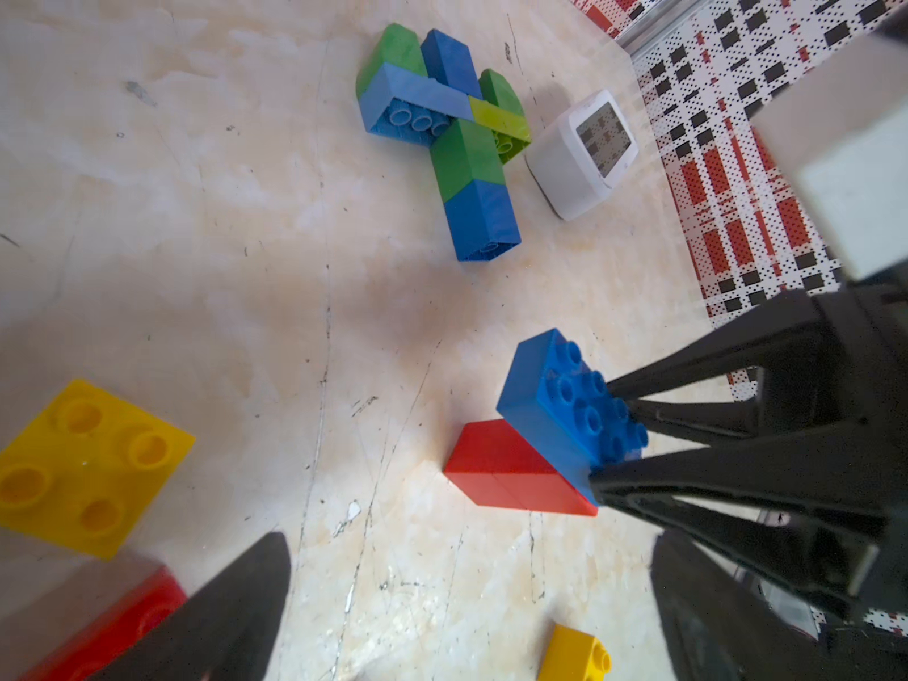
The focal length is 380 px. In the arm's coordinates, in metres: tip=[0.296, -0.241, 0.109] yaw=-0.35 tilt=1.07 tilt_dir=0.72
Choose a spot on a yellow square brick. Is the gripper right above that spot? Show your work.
Yellow square brick: pixel (68, 486)
Going straight down, the gripper lands at: (321, 537)
Gap right in the picture ≈ -0.079 m
Gap up in the picture ≈ 0.015 m
Picture right, in the arm's axes = (cos(yaw), sin(yaw)) = (cos(-0.35), sin(-0.35)) = (0.939, -0.343)
Picture up, in the arm's axes = (-sin(yaw), cos(yaw)) = (0.343, 0.939)
Move = gap right · picture right + gap up · picture up = -0.079 · (0.939, -0.343) + 0.015 · (0.343, 0.939) = (-0.069, 0.041) m
Target = tip + move = (0.296, -0.241) + (-0.069, 0.041) = (0.227, -0.200) m
Distance to move = √((-0.069)² + 0.041²) = 0.080 m
Lined up (within 0.02 m)? 0.080 ≥ 0.02, so no
